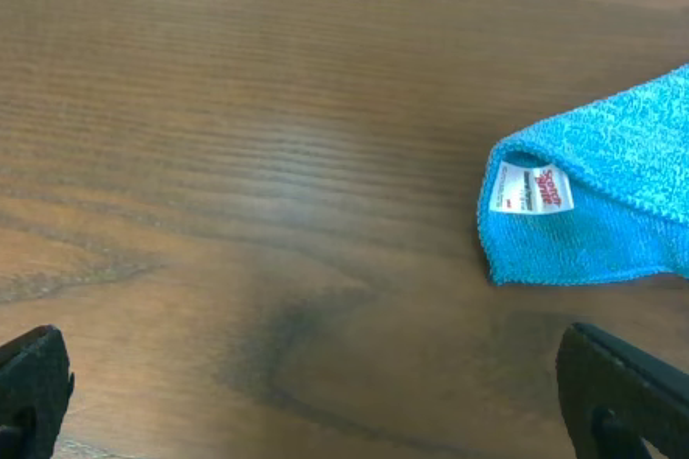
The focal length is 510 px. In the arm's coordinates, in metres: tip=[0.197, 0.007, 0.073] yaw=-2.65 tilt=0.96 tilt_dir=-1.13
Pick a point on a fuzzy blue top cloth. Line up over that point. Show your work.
Fuzzy blue top cloth: pixel (680, 154)
Where the gripper would land: (287, 412)
Error right in the picture ≈ 0.152 m
Error up in the picture ≈ 0.092 m
Picture right, in the arm's axes = (cos(yaw), sin(yaw)) = (cos(-2.65), sin(-2.65)) = (-0.882, -0.472)
Picture up, in the arm's axes = (-sin(yaw), cos(yaw)) = (0.472, -0.882)
Move = error right × picture right + error up × picture up = 0.152 × (-0.882, -0.472) + 0.092 × (0.472, -0.882) = (-0.091, -0.153) m
Target = tip + move = (0.197, 0.007) + (-0.091, -0.153) = (0.106, -0.146) m
Distance to move = √((-0.091)² + (-0.153)²) = 0.178 m
Lined up before moving (within 0.02 m)? 0.178 ≥ 0.02, so no
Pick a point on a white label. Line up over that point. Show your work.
White label: pixel (532, 190)
Where the gripper would land: (287, 412)
Error right in the picture ≈ 0.095 m
Error up in the picture ≈ 0.081 m
Picture right, in the arm's axes = (cos(yaw), sin(yaw)) = (cos(-2.65), sin(-2.65)) = (-0.882, -0.472)
Picture up, in the arm's axes = (-sin(yaw), cos(yaw)) = (0.472, -0.882)
Move = error right × picture right + error up × picture up = 0.095 × (-0.882, -0.472) + 0.081 × (0.472, -0.882) = (-0.046, -0.116) m
Target = tip + move = (0.197, 0.007) + (-0.046, -0.116) = (0.151, -0.109) m
Distance to move = √((-0.046)² + (-0.116)²) = 0.125 m
Lined up before moving (within 0.02 m)? 0.125 ≥ 0.02, so no
